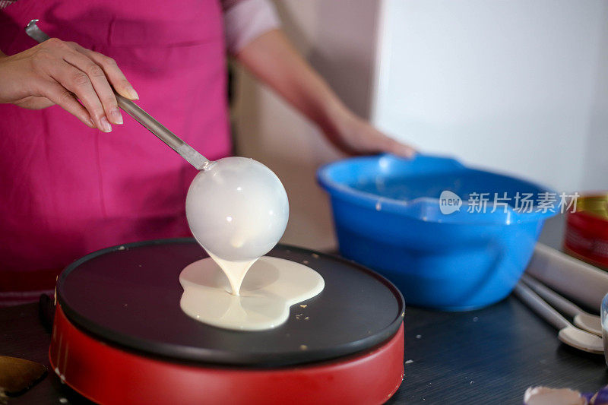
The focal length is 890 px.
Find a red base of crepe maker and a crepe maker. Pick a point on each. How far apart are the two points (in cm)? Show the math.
Red base of crepe maker: at (219, 383), depth ≈ 76.2 cm
Crepe maker: at (210, 360), depth ≈ 76.1 cm
Offset across the image ≈ 2.1 cm
Depth offset = 76.2 - 76.1 = 0.1 cm
Straight-line distance = √(offset across the image² + depth offset²) = √(2.1² + 0.1²) = 2.1 cm
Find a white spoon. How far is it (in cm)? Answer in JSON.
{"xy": [559, 322], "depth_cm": 104.3}
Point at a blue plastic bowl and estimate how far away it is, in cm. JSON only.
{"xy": [431, 232], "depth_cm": 101.1}
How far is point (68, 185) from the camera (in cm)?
112.0
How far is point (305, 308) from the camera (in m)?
0.875
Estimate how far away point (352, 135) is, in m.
1.330
